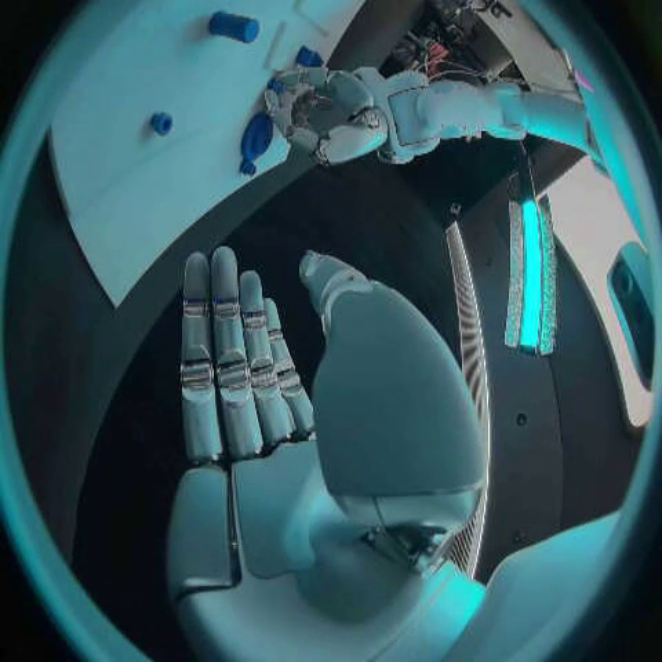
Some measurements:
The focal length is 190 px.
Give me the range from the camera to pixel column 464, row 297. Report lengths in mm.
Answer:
It's about 2108 millimetres away.
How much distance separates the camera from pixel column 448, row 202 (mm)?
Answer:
2463 millimetres, roughly.
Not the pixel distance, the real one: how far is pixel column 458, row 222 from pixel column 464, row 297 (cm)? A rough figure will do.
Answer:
130 centimetres or so.
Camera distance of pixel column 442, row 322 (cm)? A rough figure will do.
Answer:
Close to 172 centimetres.
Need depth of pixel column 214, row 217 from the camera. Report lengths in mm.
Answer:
250 millimetres or so.
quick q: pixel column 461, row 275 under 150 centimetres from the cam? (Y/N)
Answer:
N.
